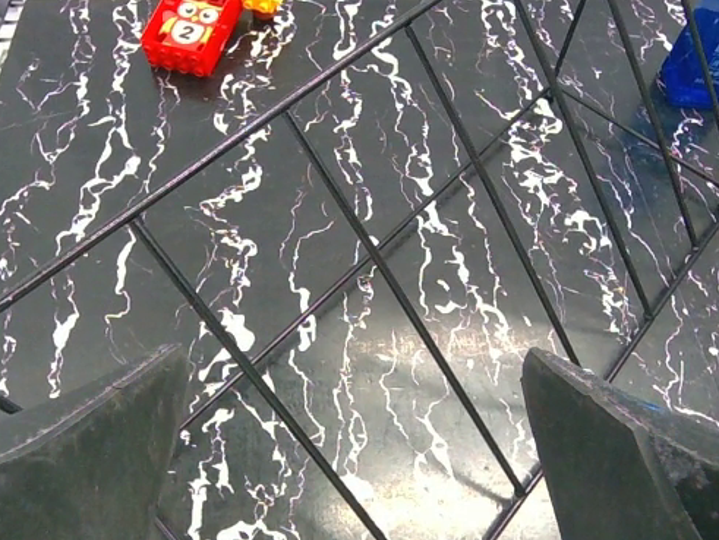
How much distance separates the camera from the spot at [129, 379]? Answer: Somewhere near 4.5 inches.
Give an estimate of the distance between the spot at [456, 439] and the spot at [235, 430]. Answer: Looks like 5.9 inches.
Would the spot at [456, 439] be more than 20 inches from the camera in this shot? (Y/N) Answer: N
